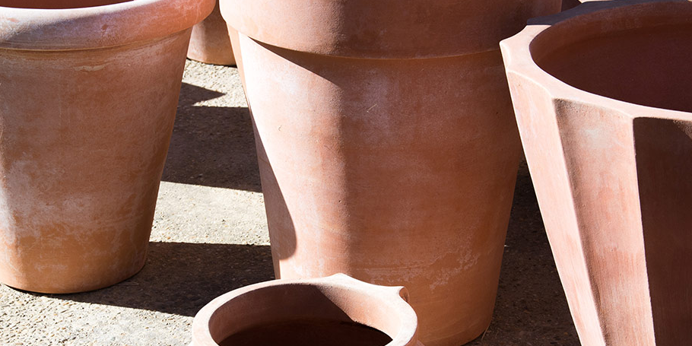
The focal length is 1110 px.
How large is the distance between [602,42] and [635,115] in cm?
69

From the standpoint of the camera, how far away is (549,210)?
232 cm

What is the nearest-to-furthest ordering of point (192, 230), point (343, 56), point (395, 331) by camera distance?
point (395, 331)
point (343, 56)
point (192, 230)

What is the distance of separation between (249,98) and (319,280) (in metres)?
0.81

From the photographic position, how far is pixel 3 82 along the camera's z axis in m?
2.95

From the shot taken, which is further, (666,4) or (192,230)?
(192,230)

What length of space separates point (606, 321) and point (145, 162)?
148 centimetres

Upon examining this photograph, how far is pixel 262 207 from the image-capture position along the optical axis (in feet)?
12.4

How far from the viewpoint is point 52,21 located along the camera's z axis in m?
2.83

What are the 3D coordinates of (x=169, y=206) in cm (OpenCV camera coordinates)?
(-61, 12, 382)

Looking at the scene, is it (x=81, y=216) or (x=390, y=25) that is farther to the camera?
(x=81, y=216)

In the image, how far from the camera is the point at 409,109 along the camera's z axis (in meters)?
2.62

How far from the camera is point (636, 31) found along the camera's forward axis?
2.60 m

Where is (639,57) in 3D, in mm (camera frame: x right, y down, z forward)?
(694, -273, 2634)

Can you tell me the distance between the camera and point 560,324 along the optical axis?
308cm

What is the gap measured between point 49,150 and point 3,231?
1.11 feet

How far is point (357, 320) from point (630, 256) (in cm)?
55

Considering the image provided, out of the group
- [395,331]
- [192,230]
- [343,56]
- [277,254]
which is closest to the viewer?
[395,331]

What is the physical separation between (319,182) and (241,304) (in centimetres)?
65

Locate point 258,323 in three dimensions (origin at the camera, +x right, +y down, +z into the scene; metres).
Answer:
(-0.17, 0.30, 2.23)

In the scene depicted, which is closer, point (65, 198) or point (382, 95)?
point (382, 95)

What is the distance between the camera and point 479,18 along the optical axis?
256 cm

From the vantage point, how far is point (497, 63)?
2666mm
